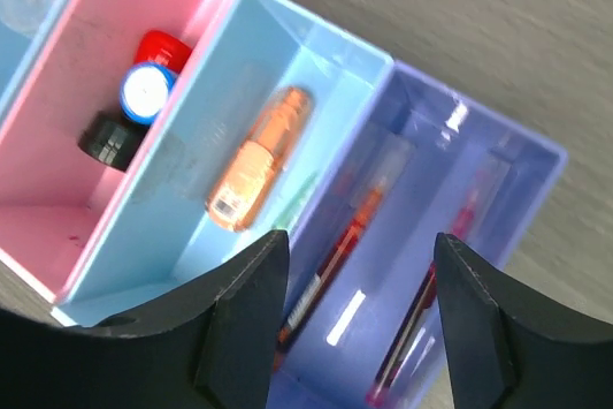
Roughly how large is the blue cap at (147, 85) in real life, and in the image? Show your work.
Physical size ≈ 2.6 cm
Edge pixels: (131, 118), (158, 65)
Size in pixels = √((158 - 131)² + (118 - 65)²) = 59 px
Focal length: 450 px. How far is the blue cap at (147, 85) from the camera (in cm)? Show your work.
Depth = focal length · physical size / size in pixels = 450 · 2.6 / 59 = 19.8 cm
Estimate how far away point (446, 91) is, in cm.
16.7
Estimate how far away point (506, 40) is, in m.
0.237
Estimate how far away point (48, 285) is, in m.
0.193
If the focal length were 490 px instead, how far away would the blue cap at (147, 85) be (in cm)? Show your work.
Depth = focal length · physical size / size in pixels = 490 · 2.6 / 59 = 21.6 cm
